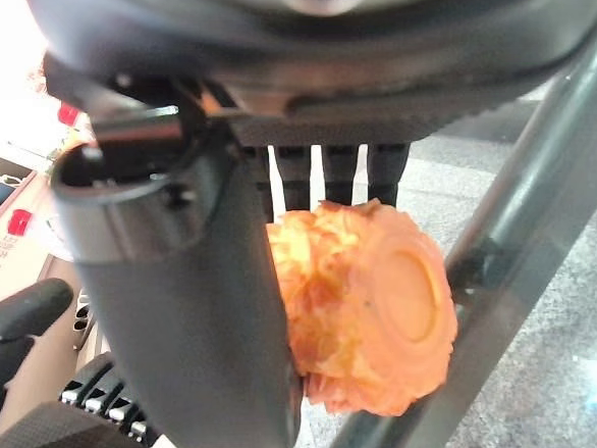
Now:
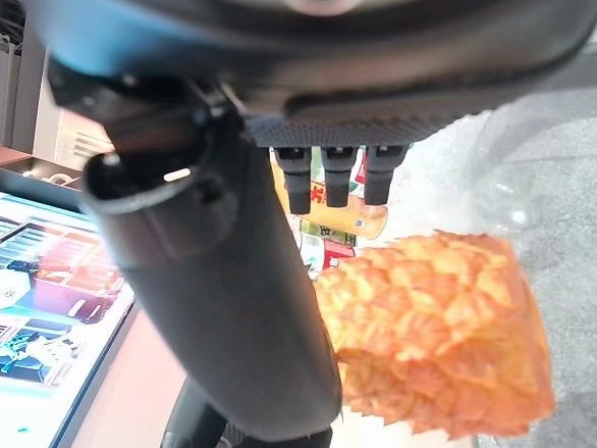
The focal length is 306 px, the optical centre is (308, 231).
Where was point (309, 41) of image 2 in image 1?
on the gripper
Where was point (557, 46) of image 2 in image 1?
on the gripper
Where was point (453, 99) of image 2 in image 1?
on the gripper
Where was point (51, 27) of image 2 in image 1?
on the gripper
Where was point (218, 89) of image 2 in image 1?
on the gripper
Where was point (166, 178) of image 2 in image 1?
moved
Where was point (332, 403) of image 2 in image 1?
on the gripper
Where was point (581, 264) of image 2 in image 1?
hidden
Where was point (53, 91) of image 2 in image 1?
on the gripper
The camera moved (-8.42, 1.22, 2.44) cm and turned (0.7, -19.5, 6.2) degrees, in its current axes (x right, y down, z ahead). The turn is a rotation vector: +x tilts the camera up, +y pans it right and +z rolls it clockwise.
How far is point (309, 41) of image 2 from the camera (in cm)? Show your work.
In image 1: it moves with the camera, so can't triangulate
Depth by eye ≈ 4.3 cm
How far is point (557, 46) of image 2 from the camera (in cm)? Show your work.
In image 1: it moves with the camera, so can't triangulate
Depth by eye ≈ 4.7 cm
